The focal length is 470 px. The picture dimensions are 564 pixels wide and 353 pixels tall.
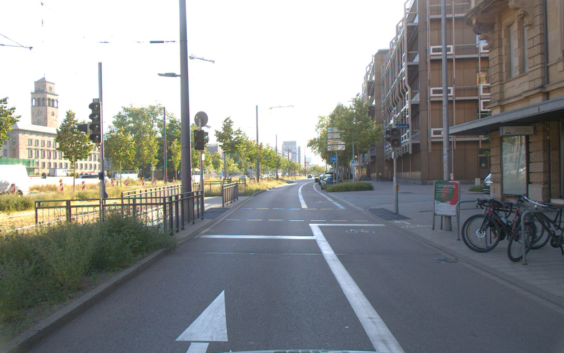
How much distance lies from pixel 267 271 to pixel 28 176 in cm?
3531

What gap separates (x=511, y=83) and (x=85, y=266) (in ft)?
64.2

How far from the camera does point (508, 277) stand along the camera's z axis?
705 cm

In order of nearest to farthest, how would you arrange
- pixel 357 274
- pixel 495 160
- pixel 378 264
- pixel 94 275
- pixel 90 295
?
pixel 90 295, pixel 94 275, pixel 357 274, pixel 378 264, pixel 495 160

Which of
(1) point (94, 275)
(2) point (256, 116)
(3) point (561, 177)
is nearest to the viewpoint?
(1) point (94, 275)

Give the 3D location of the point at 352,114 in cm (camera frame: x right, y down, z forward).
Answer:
(612, -521, 4390)

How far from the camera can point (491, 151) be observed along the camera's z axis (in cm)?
2206

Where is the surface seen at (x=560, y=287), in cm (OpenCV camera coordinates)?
(361, 143, 626)

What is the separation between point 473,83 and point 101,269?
161 ft

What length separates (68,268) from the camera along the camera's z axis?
20.2 ft

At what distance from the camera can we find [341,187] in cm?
4331

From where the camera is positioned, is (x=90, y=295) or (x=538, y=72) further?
(x=538, y=72)

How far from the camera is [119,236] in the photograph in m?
7.52

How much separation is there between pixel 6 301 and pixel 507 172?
20.1 meters

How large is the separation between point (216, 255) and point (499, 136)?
1685 centimetres

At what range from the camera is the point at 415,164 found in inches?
2146

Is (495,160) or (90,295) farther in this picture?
(495,160)

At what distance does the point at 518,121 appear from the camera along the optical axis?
18486mm

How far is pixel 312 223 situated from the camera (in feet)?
47.7

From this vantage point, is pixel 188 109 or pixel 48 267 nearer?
pixel 48 267

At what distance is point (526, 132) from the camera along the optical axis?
18378 millimetres

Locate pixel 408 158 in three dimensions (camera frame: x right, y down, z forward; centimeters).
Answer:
(1563, -189, 6071)

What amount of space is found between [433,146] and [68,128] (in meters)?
35.0
